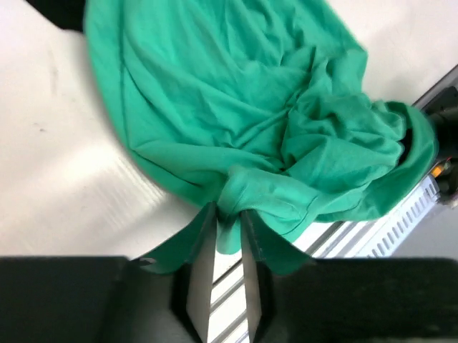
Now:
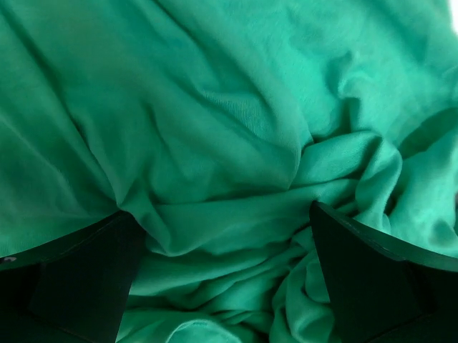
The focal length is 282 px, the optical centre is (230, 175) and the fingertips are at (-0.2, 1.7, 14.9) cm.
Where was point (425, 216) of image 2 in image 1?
[345, 79]
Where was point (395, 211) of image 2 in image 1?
[333, 76]
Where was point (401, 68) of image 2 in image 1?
[316, 27]
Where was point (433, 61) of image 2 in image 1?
[329, 25]
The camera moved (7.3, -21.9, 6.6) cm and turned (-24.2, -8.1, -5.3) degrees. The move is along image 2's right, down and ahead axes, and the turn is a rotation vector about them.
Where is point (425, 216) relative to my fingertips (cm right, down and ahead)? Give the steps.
In image 1: (345, 79)
Lens distortion: small
With the camera's turn undone = (345, 79) rotated by (24.2, 8.1, 5.3) degrees = (459, -87)
Parallax in y = -87 - 216 = -303 px
Pixels from centre = -87 - 175 = -262 px
Depth = (focal length × move down - pixels from centre × move ahead) / parallax = (282 × (-21.9) - (-262) × 6.6) / (-303) = (-6175.8 - (-1729.2)) / (-303) = -4446.6 / (-303) = 14.7 cm
Right of the camera = (x - centre x) × depth / focal length = (425 - 230) × 14.7 / 282 = 10.2 cm
Down from the camera = (y - centre y) × depth / focal length = (216 - 175) × 14.7 / 282 = 2.1 cm
Offset = (right, down, depth) - fingertips = (10.2, 2.1, 14.7) - (-0.2, 1.7, 14.9) = (10.4, 0.4, -0.2) cm
Would the fingertips close on that exact spot? no
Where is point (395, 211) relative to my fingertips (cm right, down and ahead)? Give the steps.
In image 1: (333, 76)
Lens distortion: small
With the camera's turn undone = (333, 76) rotated by (24.2, 8.1, 5.3) degrees = (442, -92)
Parallax in y = -92 - 211 = -303 px
Pixels from centre = -92 - 175 = -267 px
Depth = (focal length × move down - pixels from centre × move ahead) / parallax = (282 × (-21.9) - (-267) × 6.6) / (-303) = (-6175.8 - (-1762.2)) / (-303) = -4413.6 / (-303) = 14.6 cm
Right of the camera ≈ 8.7 cm
Down from the camera ≈ 1.8 cm
Offset = (right, down, depth) - fingertips = (8.7, 1.8, 14.6) - (-0.2, 1.7, 14.9) = (8.9, 0.1, -0.3) cm
Would the fingertips close on that exact spot? no
